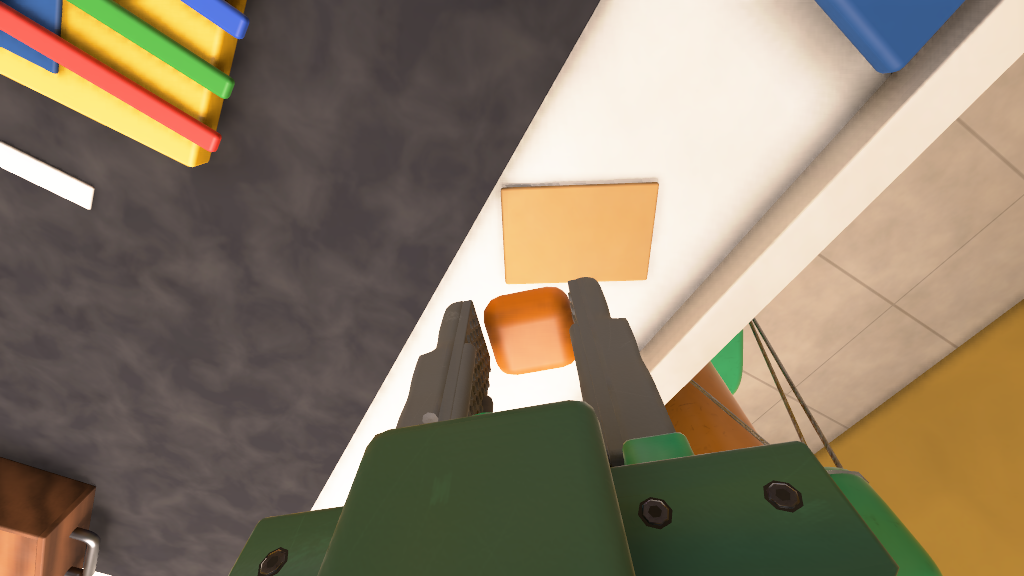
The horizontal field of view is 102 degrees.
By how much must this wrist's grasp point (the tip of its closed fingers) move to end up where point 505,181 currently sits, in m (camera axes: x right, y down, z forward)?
(-0.011, -0.100, 0.188)

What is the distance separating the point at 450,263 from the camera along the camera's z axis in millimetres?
367

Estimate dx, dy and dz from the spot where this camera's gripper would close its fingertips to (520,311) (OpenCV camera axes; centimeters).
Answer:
(-0.2, -0.4, -0.1)

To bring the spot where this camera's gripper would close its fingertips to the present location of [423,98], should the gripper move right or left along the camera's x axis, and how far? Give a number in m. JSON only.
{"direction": "left", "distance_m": 0.070}

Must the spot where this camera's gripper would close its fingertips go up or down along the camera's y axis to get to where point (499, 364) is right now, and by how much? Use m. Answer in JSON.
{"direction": "down", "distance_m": 0.019}

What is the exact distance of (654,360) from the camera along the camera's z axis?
0.40m

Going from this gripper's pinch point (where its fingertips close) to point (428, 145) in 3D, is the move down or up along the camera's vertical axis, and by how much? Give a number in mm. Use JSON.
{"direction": "up", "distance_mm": 121}

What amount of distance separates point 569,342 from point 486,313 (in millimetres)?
34

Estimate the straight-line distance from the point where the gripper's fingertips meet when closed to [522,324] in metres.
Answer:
0.002

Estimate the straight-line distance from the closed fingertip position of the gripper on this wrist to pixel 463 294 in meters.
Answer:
0.24

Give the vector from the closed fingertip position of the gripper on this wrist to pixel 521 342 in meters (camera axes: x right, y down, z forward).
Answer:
(-0.002, 0.008, 0.003)

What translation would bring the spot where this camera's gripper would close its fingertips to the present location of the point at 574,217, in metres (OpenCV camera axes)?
(0.047, -0.072, 0.197)

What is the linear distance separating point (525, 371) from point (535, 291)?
0.109 feet

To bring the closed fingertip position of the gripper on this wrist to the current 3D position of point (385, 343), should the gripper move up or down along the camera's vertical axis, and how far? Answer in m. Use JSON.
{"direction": "down", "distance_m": 0.042}

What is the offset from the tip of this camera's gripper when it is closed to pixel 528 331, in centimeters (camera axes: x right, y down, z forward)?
(0.1, 0.4, 0.1)

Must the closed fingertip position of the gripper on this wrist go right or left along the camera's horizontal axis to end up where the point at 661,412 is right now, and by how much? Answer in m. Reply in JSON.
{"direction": "right", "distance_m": 0.026}

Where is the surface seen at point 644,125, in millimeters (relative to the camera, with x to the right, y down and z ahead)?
(103, -126, 324)

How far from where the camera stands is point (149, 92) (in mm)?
278

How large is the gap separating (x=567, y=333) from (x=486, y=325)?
0.03m

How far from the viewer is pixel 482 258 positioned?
0.38 m
